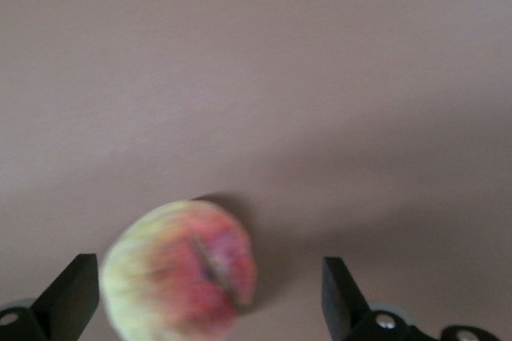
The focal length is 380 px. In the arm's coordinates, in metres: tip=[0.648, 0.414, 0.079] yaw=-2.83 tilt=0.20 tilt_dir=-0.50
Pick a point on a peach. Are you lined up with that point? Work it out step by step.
Peach: pixel (178, 277)
Going straight down, the gripper lands at: (226, 242)
Offset right in the picture ~ -0.019 m
Offset up in the picture ~ -0.009 m
Picture right, in the arm's axes = (cos(yaw), sin(yaw)) = (cos(-2.83), sin(-2.83)) = (-0.952, -0.307)
Picture up, in the arm's axes = (-sin(yaw), cos(yaw)) = (0.307, -0.952)
Move = offset right * picture right + offset up * picture up = -0.019 * (-0.952, -0.307) + (-0.009) * (0.307, -0.952) = (0.015, 0.014) m
Target = tip + move = (0.648, 0.414) + (0.015, 0.014) = (0.663, 0.428) m
Length of the move = sqrt(0.015**2 + 0.014**2) = 0.021 m
Lined up (within 0.02 m)? 0.021 >= 0.02, so no
